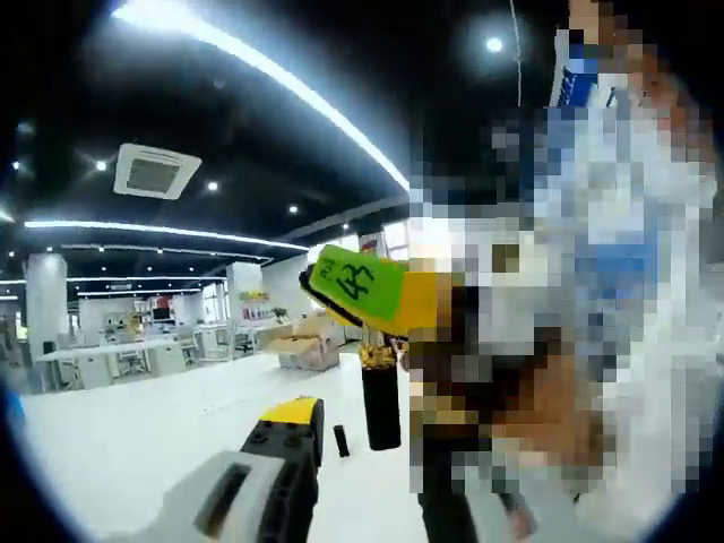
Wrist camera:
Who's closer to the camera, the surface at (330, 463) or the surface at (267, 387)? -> the surface at (330, 463)
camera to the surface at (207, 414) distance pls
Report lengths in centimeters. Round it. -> approx. 44 centimetres
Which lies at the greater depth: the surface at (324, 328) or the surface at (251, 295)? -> the surface at (251, 295)
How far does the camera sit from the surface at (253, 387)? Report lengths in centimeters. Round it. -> approx. 67 centimetres
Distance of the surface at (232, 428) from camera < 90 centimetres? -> yes
